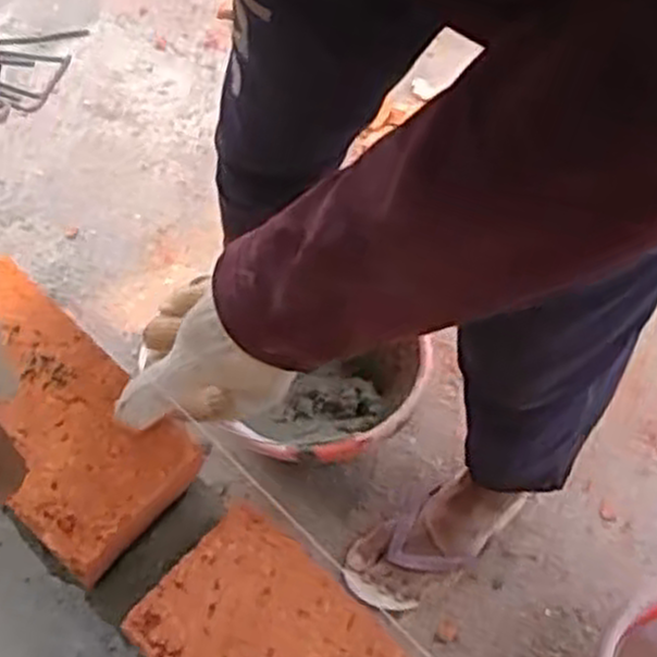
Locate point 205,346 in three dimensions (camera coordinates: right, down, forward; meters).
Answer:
(-0.070, 0.009, 0.473)

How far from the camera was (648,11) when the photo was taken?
27.3cm

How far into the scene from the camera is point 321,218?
0.413 m

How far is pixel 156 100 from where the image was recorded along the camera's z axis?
1288mm

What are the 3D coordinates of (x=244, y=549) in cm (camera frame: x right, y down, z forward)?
(-5.0, 12.6, 49.0)

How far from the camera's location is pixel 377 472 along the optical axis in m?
1.097

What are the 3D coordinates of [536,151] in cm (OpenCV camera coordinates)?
(7.4, -6.5, 32.2)

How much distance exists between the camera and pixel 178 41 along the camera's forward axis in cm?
133.6

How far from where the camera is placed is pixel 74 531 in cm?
47.9

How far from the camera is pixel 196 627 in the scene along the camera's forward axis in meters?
0.470

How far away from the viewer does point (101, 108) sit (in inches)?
49.98

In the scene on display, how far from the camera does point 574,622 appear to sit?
103.5 centimetres
